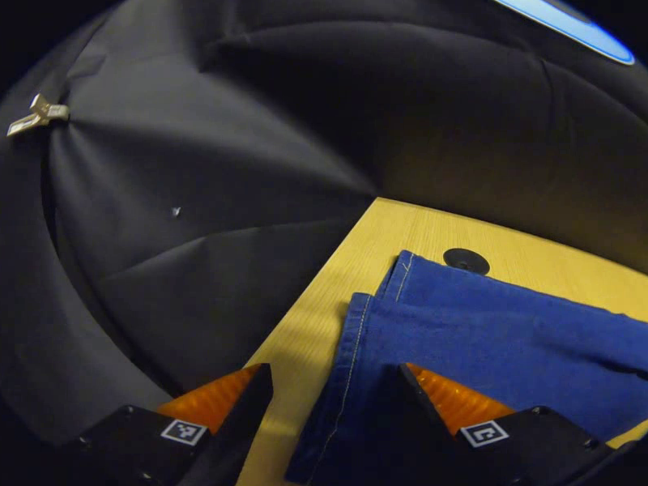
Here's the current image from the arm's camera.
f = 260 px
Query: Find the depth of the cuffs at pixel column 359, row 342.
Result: 17.1 centimeters
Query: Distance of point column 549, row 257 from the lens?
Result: 26.7 centimeters
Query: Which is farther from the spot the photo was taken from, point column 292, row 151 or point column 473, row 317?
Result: Point column 292, row 151
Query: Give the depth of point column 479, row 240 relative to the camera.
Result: 30.8 centimeters
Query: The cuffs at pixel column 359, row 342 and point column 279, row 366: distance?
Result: 6.0 centimeters
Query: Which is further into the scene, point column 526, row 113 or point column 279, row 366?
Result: Point column 526, row 113
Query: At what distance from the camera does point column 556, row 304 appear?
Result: 18.3 centimeters
